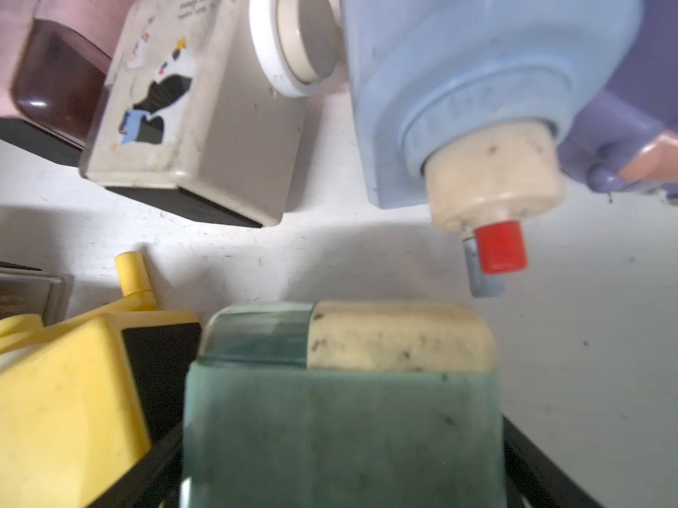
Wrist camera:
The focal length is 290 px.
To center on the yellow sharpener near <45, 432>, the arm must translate left.
